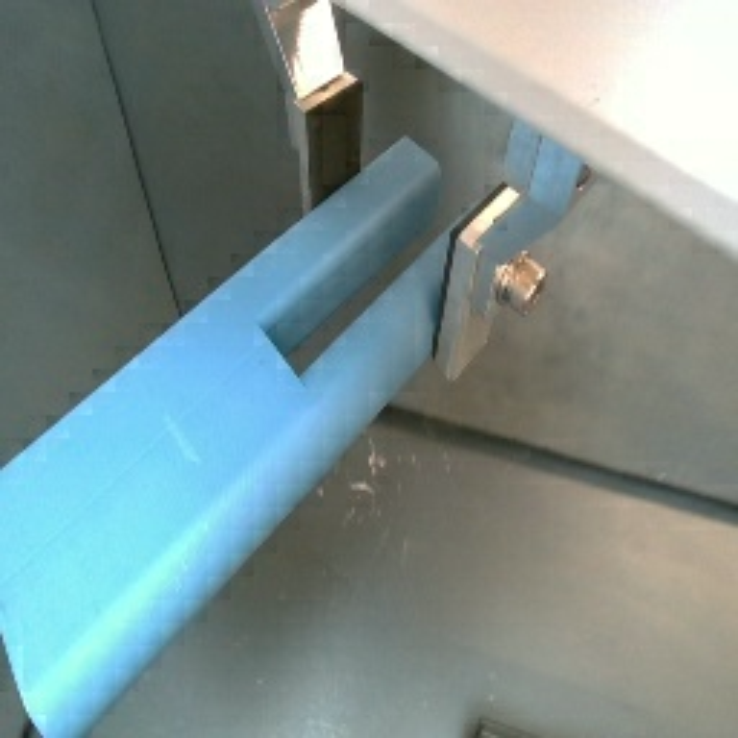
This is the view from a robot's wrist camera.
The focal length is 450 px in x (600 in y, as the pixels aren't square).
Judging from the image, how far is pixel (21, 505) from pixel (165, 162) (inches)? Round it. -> 9 inches
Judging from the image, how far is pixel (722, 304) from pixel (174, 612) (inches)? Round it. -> 11 inches
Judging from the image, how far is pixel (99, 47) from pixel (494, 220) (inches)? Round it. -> 11 inches
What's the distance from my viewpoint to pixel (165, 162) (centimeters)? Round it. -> 29 centimeters
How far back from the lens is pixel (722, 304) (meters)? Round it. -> 0.24 meters
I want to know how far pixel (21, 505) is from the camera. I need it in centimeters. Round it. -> 11 centimeters
